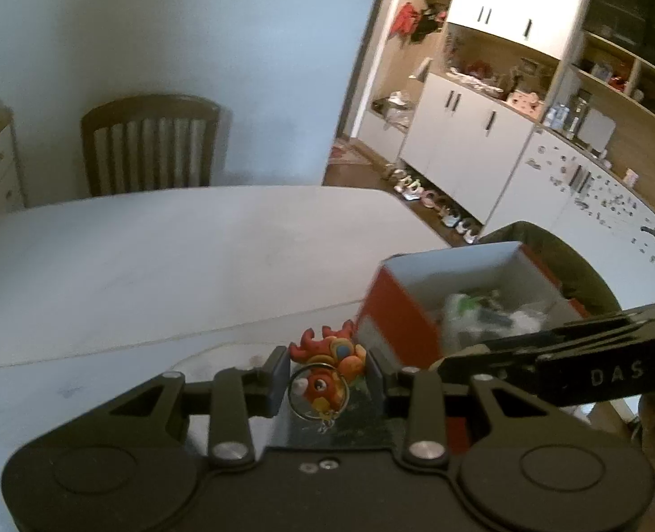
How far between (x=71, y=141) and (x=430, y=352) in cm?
123.5

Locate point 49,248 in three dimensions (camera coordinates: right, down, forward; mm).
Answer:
(-396, -29, 353)

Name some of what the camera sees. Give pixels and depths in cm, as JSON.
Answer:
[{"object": "open box", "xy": [404, 322], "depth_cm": 30.0}, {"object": "tabletop", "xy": [157, 257], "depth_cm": 40.0}]

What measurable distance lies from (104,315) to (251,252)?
0.710 feet

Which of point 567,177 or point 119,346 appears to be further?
point 567,177

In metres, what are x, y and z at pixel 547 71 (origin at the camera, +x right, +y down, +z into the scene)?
(1.534, -1.390, 1.666)

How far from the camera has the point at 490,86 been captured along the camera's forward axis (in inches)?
77.72

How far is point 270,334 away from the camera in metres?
0.359

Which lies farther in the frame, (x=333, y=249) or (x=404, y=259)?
(x=333, y=249)

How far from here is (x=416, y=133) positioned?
96.60 inches

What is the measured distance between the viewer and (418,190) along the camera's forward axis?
245.5cm

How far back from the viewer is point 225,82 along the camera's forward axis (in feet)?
3.321

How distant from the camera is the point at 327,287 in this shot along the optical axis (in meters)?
0.437

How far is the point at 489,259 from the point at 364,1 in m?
1.156

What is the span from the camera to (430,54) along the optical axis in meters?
2.415

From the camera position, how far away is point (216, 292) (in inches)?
15.08

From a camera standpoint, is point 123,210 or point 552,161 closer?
point 123,210

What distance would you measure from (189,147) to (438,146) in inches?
74.44
